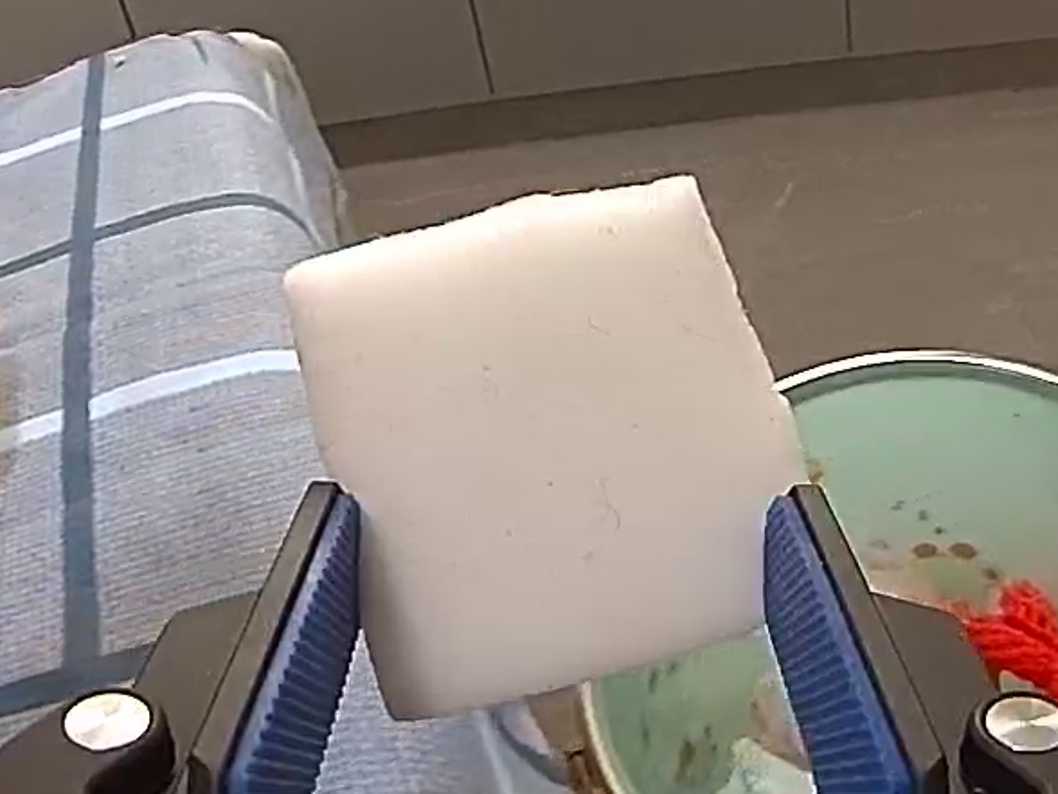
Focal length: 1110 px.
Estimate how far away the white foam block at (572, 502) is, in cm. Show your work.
Real size: about 5.5 cm
Edges: (493, 210), (617, 669)
Size in pixels = sqrt((617 - 493)^2 + (669 - 210)^2) = 475 px
Depth = focal length * real size / size in pixels = 1110 * 5.5 / 475 = 12.9 cm
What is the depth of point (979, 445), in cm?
40.8
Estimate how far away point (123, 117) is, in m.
0.49
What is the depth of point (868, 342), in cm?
100.1
